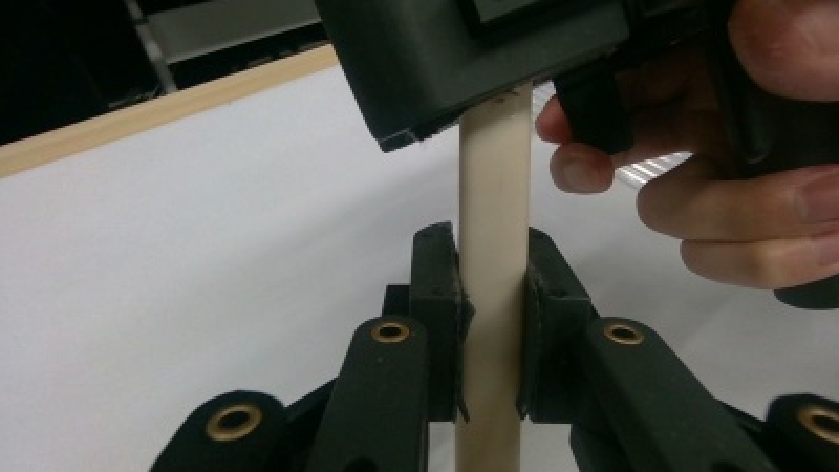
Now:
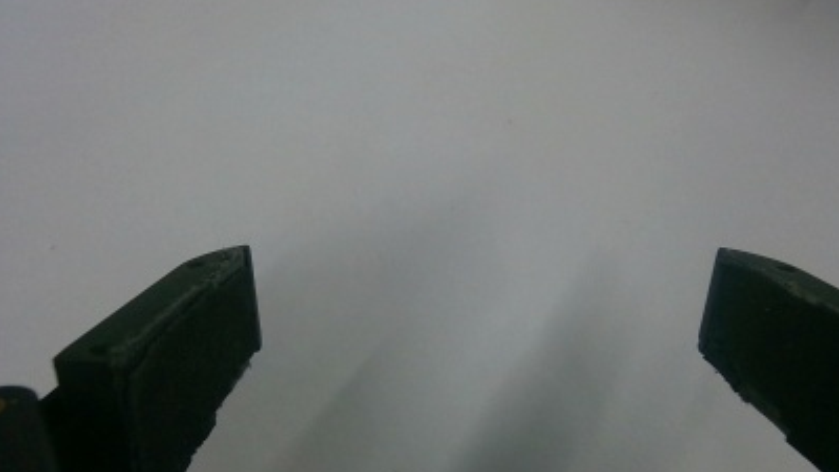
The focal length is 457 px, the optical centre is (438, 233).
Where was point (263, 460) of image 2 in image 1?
out of view
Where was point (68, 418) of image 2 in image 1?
on the gripper
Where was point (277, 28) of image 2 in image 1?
[258, 326]
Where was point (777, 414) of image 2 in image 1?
on the gripper
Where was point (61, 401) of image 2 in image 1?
on the gripper
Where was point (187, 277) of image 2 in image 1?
on the gripper
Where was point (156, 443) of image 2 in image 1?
on the gripper
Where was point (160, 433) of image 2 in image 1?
on the gripper
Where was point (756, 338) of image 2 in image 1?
on the gripper
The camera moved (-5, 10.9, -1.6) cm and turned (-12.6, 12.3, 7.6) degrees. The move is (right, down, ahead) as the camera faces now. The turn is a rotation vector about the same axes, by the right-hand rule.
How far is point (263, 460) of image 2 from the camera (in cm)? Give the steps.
Same point in image 1: out of view, so can't triangulate
Estimated depth ≈ 11.8 cm
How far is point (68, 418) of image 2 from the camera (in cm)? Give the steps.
Same point in image 1: it moves with the camera, so can't triangulate
Estimated depth ≈ 5.3 cm
